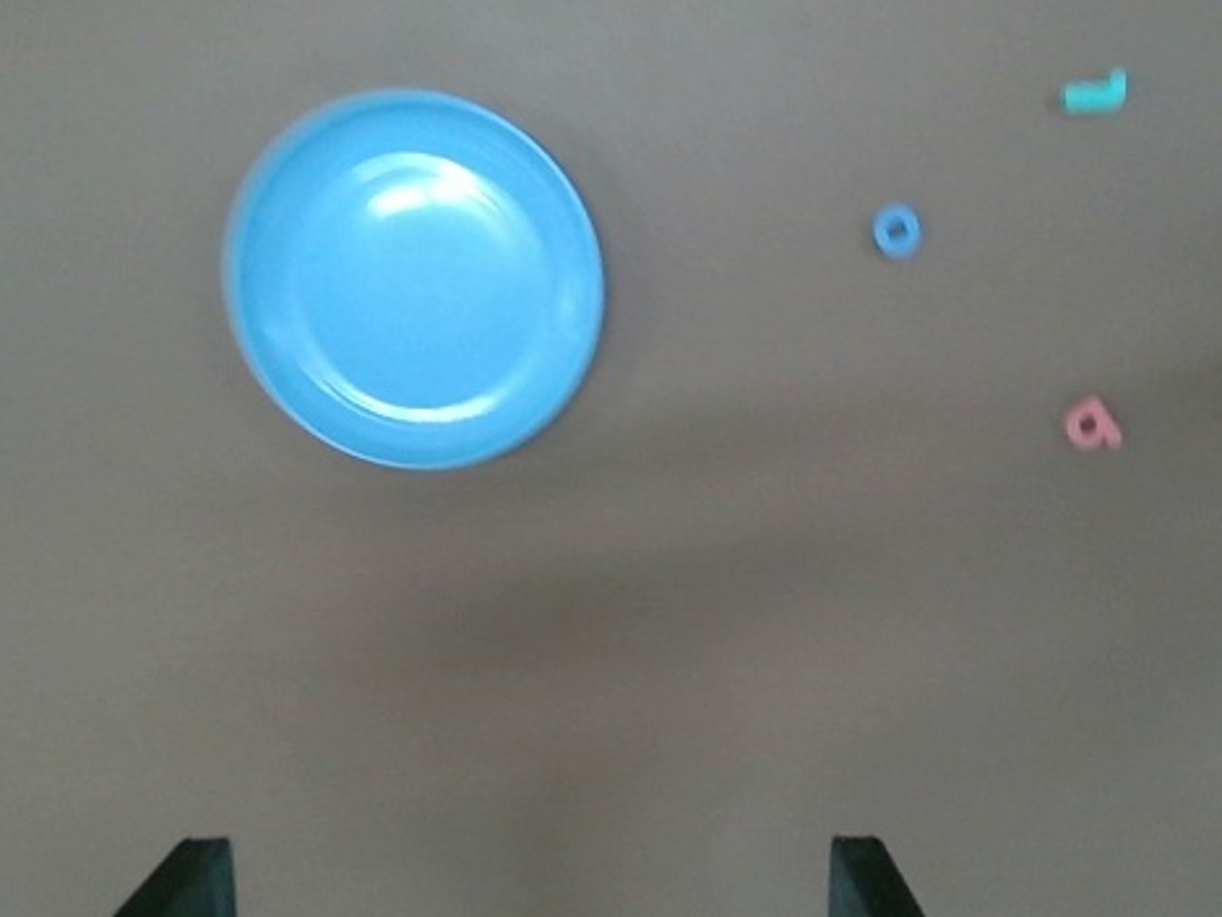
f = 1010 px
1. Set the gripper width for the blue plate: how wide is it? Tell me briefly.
roughly 20.2 cm
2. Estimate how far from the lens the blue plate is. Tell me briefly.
Depth: 55.2 cm.
